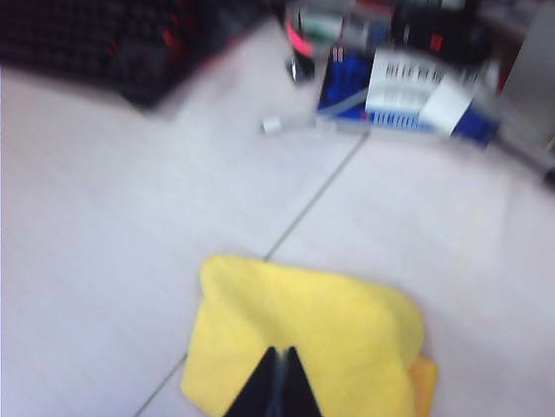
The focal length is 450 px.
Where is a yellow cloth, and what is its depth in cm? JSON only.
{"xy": [355, 330], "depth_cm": 39.4}
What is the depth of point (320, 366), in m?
0.382
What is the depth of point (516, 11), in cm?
45.6
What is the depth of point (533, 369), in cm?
40.2
